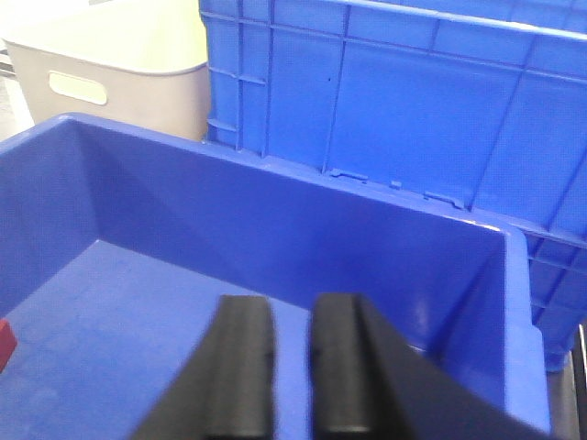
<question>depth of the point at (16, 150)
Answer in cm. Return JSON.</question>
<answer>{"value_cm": 43.7}</answer>
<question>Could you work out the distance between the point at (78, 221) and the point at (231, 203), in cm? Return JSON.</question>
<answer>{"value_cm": 20.2}</answer>
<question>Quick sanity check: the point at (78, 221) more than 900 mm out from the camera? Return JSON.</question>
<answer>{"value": false}</answer>
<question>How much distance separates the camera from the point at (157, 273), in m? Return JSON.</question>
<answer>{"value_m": 0.539}</answer>
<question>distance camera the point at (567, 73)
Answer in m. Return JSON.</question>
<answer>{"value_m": 0.328}</answer>
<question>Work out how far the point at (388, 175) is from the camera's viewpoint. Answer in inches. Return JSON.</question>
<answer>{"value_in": 16.7}</answer>
